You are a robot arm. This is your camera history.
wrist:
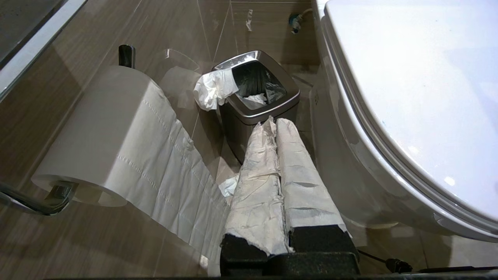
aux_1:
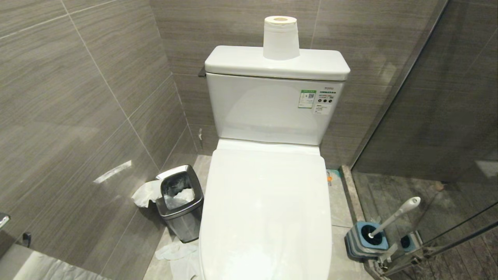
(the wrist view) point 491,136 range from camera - 13.4 in
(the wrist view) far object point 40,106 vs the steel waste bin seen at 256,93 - the steel waste bin seen at 256,93
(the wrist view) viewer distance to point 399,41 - 18.0 in
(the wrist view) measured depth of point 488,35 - 18.0 in
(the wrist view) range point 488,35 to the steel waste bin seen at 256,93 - 22.0 in
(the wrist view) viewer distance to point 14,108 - 7.7 in
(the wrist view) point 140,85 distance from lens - 8.3 in
